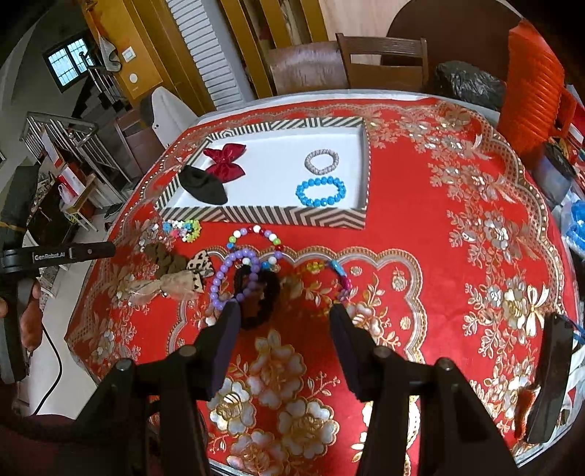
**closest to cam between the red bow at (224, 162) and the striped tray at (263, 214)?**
the striped tray

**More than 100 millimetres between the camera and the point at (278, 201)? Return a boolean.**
true

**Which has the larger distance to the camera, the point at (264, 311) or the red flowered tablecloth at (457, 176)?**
the red flowered tablecloth at (457, 176)

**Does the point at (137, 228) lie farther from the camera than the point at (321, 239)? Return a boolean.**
true

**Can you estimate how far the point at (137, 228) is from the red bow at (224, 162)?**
219 millimetres

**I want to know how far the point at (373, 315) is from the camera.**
198 millimetres

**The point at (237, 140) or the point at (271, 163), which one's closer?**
the point at (271, 163)

